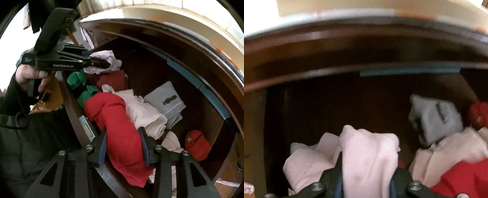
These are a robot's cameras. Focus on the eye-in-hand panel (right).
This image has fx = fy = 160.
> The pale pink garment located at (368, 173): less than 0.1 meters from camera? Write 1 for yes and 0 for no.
1
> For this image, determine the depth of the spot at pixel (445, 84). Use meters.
In camera coordinates, the spot at pixel (445, 84) has a depth of 0.317 meters.
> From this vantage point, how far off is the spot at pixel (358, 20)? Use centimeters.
The distance between the lens and the spot at pixel (358, 20) is 11.1 centimeters.
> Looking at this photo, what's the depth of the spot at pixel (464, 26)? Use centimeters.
The camera sees the spot at pixel (464, 26) at a depth of 14.7 centimeters.
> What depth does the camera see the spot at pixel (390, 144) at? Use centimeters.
The spot at pixel (390, 144) is at a depth of 10.3 centimeters.
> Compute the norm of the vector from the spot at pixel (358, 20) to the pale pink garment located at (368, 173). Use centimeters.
From the spot at pixel (358, 20) to the pale pink garment located at (368, 173) it is 10.5 centimeters.
